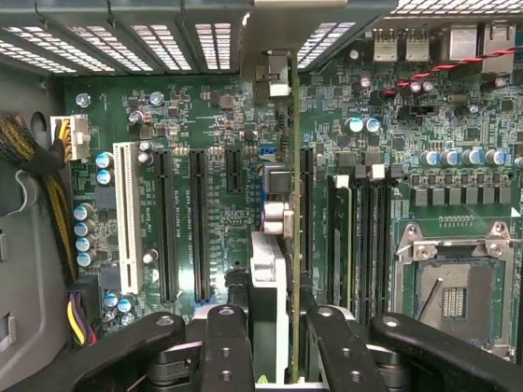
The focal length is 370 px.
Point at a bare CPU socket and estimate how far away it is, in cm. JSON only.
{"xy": [456, 289], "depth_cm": 22.9}
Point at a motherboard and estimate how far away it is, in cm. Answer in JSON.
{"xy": [228, 112], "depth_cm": 21.3}
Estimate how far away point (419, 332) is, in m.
0.10
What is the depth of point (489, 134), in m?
0.22
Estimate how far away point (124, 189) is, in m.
0.20
